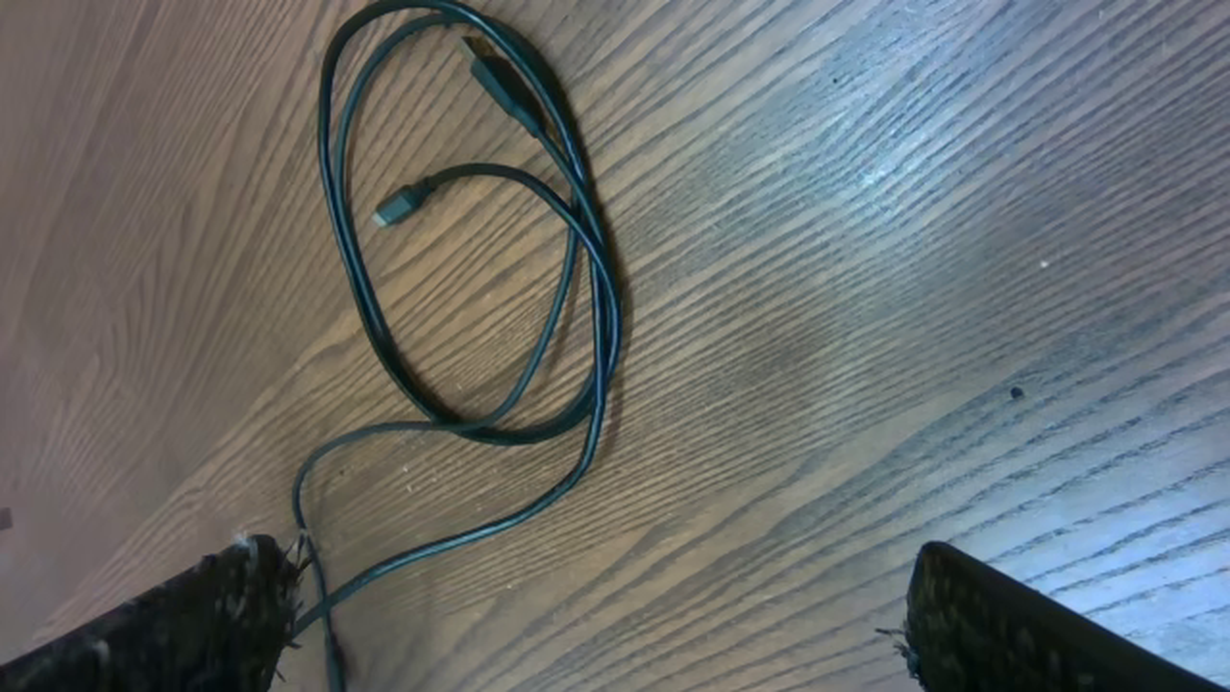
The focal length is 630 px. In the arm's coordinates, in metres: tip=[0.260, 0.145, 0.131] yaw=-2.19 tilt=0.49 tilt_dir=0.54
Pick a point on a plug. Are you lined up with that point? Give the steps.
Plug: at (492, 70)
Spot straight below the gripper: (790, 357)
Error right in the image: about -0.118 m
Error up in the image: about 0.101 m
Image right, in the arm's axes = (cos(yaw), sin(yaw)) = (cos(-2.19), sin(-2.19)) = (-0.580, -0.814)
Image up, in the arm's axes = (-sin(yaw), cos(yaw)) = (0.814, -0.580)
Move = error right * image right + error up * image up = -0.118 * (-0.580, -0.814) + 0.101 * (0.814, -0.580) = (0.151, 0.037) m
Target = tip + move = (0.260, 0.145) + (0.151, 0.037) = (0.411, 0.182) m
Distance to move = sqrt(0.151^2 + 0.037^2) = 0.155 m
Lined up (within 0.02 m)? 0.155 >= 0.02, so no
